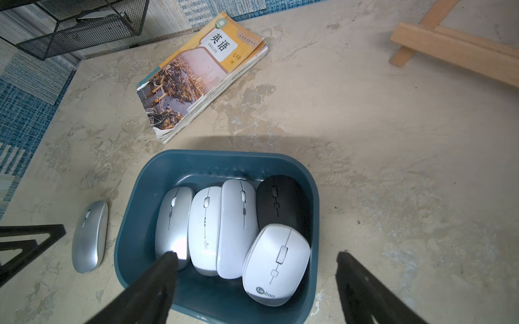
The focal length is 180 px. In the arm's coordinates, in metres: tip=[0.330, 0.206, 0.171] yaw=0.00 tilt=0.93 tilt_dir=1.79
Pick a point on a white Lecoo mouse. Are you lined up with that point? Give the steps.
White Lecoo mouse: pixel (276, 264)
Going straight down, the gripper lands at: (284, 258)
Offset right in the picture ~ -0.009 m
Offset up in the picture ~ -0.005 m
Picture right, in the arm's axes = (cos(yaw), sin(yaw)) = (cos(0.00), sin(0.00)) = (1.000, 0.000)
Picture up, in the arm's axes = (-sin(yaw), cos(yaw)) = (0.000, 1.000)
Move = offset right * picture right + offset up * picture up = -0.009 * (1.000, 0.000) + (-0.005) * (0.000, 1.000) = (-0.009, -0.005) m
Target = tip + move = (0.330, 0.206) + (-0.009, -0.005) = (0.321, 0.201) m
Length of the move = sqrt((-0.009)**2 + (-0.005)**2) = 0.010 m
Lined up (within 0.02 m)? 0.010 < 0.02, so yes
